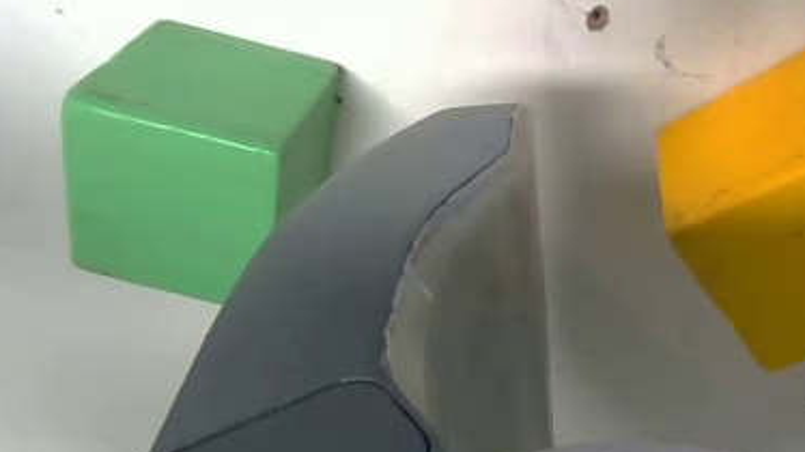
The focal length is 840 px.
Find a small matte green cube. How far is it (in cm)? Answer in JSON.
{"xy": [199, 134], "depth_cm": 15.1}
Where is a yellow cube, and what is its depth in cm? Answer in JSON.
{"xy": [797, 220], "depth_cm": 14.7}
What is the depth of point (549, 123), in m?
0.18
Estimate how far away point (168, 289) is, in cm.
16.7
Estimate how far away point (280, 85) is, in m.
0.17
